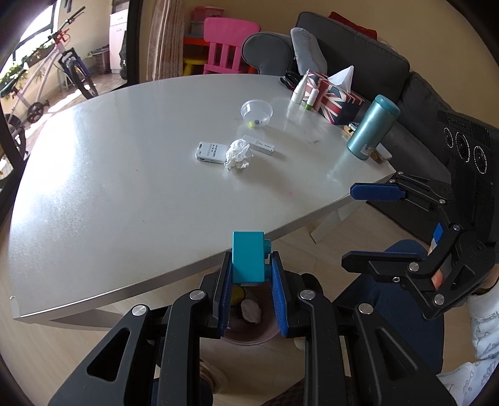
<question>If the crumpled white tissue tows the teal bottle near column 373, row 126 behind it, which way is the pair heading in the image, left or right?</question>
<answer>left</answer>
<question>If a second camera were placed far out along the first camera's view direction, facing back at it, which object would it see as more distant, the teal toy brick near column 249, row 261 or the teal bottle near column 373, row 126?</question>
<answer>the teal toy brick</answer>
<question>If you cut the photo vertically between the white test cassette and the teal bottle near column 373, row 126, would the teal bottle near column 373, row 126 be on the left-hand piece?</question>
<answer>no</answer>
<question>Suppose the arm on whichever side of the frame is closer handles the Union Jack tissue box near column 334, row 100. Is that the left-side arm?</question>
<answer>no</answer>
